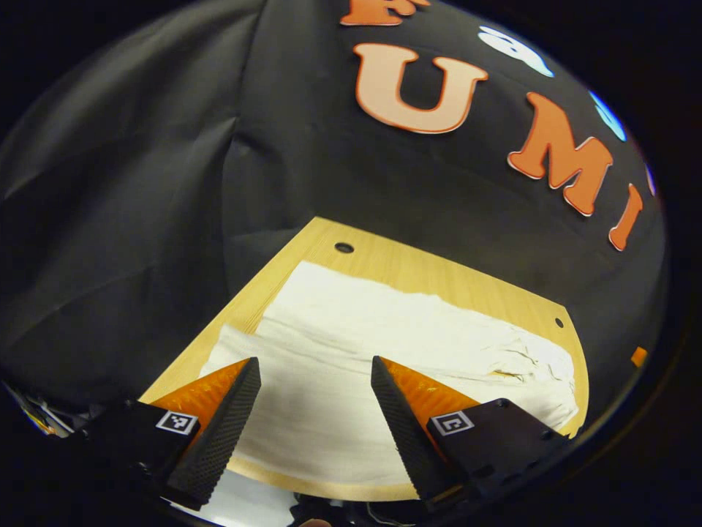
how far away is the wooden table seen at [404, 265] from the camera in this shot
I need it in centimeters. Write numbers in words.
Sixty-nine centimetres
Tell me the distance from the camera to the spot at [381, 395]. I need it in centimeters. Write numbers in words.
Twelve centimetres
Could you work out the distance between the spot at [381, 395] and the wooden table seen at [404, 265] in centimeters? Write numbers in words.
Sixty centimetres
